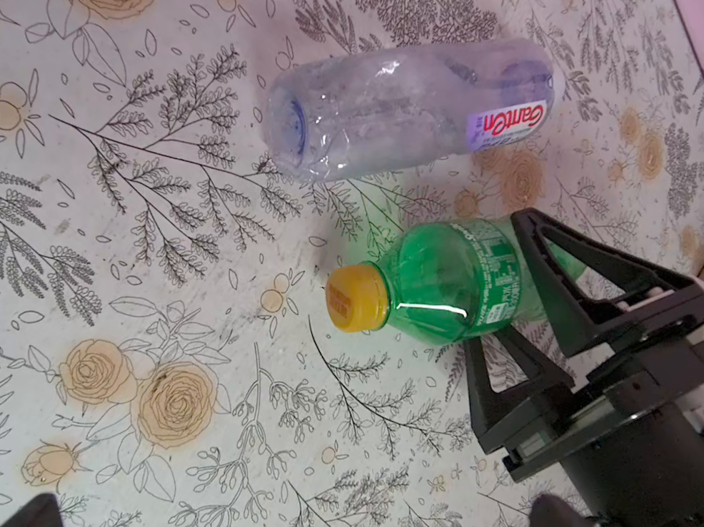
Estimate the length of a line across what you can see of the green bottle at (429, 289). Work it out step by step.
Physical span ≈ 5.8 cm
Edge pixels: (413, 228), (445, 345)
Span in the image = √((445 - 413)² + (345 - 228)²) = 121 px
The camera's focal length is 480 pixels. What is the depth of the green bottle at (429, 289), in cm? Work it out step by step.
Distance from the camera = focal length × physical span / span in the image = 480 × 5.8 / 121 = 23.0 cm
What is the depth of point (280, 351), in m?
0.254
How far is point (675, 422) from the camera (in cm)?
20.6
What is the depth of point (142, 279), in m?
0.216
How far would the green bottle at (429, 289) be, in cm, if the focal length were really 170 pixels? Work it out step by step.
Distance from the camera = focal length × physical span / span in the image = 170 × 5.8 / 121 = 8.1 cm
